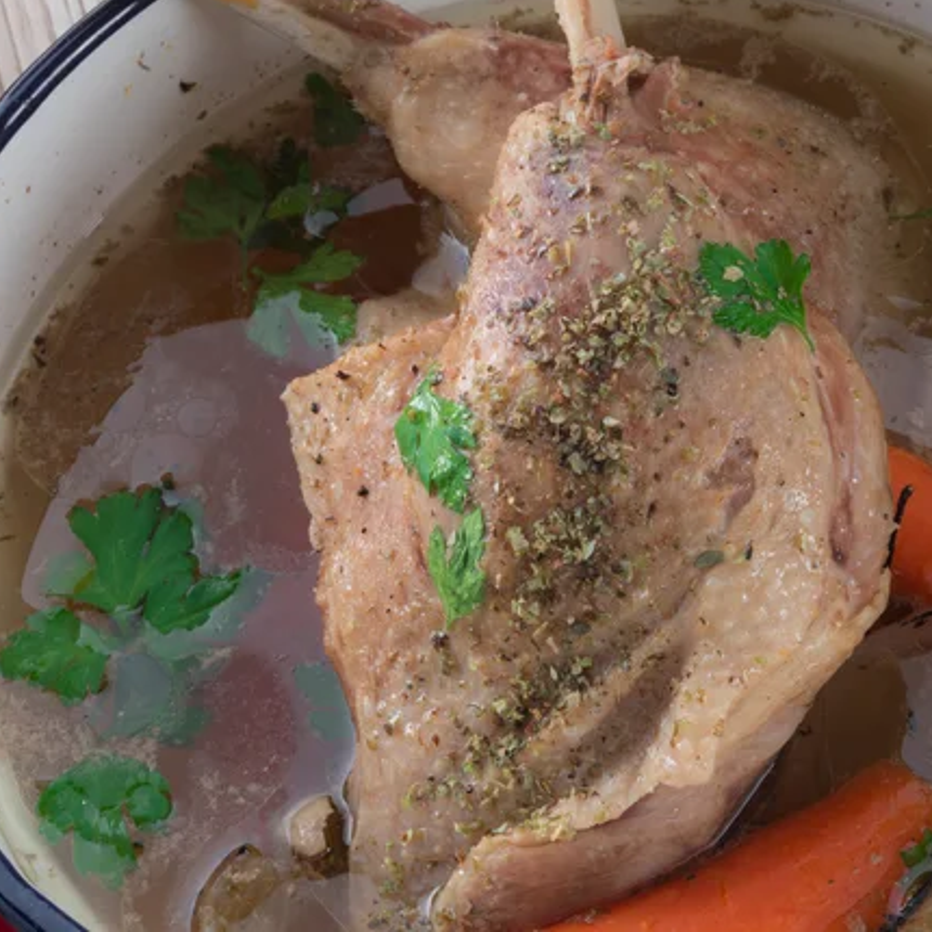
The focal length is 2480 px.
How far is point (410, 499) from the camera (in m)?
0.399
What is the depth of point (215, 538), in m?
0.445
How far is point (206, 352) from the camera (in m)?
0.465
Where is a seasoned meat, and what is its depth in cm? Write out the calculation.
Pixel: (605, 508)
Edges: (475, 924), (735, 85)
Size in the image = √((735 − 475)² + (924 − 85)²) = 878 px
True size ≈ 13.9 cm
Distance from the camera = focal length × true size ÷ size in the image = 2480 × 13.9 ÷ 878 = 39.3 cm
